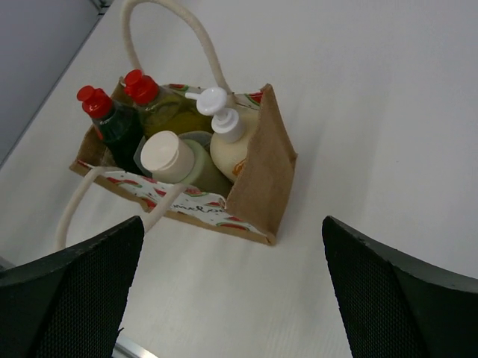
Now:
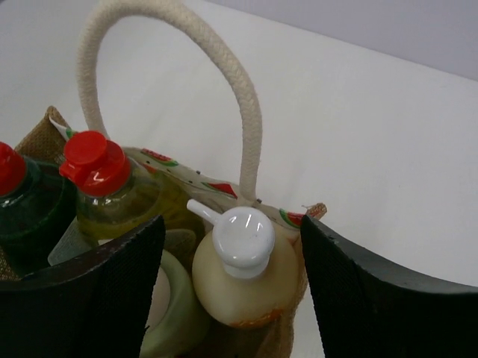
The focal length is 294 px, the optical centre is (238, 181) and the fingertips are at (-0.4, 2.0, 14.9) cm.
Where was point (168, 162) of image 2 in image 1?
[183, 88]
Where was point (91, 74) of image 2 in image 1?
[128, 34]
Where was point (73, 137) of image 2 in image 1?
[127, 74]
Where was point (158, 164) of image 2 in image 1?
[180, 92]
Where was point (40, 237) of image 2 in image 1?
[125, 142]
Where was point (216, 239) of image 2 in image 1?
[197, 106]
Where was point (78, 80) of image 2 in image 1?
[123, 39]
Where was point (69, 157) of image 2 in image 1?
[126, 83]
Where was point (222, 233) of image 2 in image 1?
[200, 102]
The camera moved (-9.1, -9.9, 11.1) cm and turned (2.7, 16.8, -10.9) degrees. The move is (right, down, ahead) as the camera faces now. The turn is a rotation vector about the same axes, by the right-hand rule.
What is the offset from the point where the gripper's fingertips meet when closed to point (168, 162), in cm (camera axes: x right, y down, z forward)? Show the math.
Same point in image 1: (183, 88)
Lens distortion: small
Corrected for the turn = (183, 88) rotated by (-2.7, -16.8, 10.9) degrees = (108, 77)
Shift in y = 77 - 162 = -85 px
Pixels from centre = 77 - 181 = -104 px
Depth = (focal length · move down - pixels from centre · move ahead) / shift = (294 · (-9.9) - (-104) · 11.1) / (-85) = (-2910.6 - (-1154.4)) / (-85) = -1756.2 / (-85) = 20.7 cm
Right of the camera = (x - centre x) · depth / focal length = (168 - 238) · 20.7 / 294 = -4.9 cm
Down from the camera = (y - centre y) · depth / focal length = (162 - 181) · 20.7 / 294 = -1.3 cm
Offset = (right, down, depth) - fingertips = (-4.9, -1.3, 20.7) - (-0.4, 2.0, 14.9) = (-4.5, -3.3, 5.8) cm
Between the fingers? no
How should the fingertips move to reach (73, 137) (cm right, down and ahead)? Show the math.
Same point in image 1: (127, 74)
Lens distortion: small
Corrected for the turn = (127, 74) rotated by (-2.7, -16.8, 10.9) degrees = (43, 43)
Shift in y = 43 - 137 = -94 px
Pixels from centre = 43 - 181 = -138 px
Depth = (focal length · move down - pixels from centre · move ahead) / shift = (294 · (-9.9) - (-138) · 11.1) / (-94) = (-2910.6 - (-1531.8)) / (-94) = -1378.8 / (-94) = 14.7 cm
Right of the camera ≈ -8.4 cm
Down from the camera ≈ -2.2 cm
Offset = (right, down, depth) - fingertips = (-8.4, -2.2, 14.7) - (-0.4, 2.0, 14.9) = (-8.0, -4.2, -0.2) cm
Between the fingers? no
